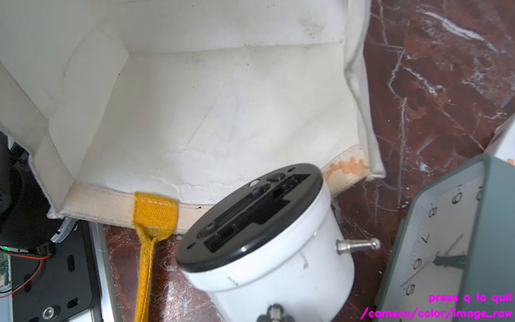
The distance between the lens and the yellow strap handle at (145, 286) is 22.8 cm.
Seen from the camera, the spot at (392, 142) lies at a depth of 28.8 cm.
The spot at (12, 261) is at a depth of 25.2 cm.
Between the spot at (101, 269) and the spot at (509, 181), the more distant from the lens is the spot at (101, 269).
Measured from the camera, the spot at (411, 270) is 20.6 cm away.
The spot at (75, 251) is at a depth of 25.1 cm.
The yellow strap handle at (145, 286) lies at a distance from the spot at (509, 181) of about 29.4 cm.
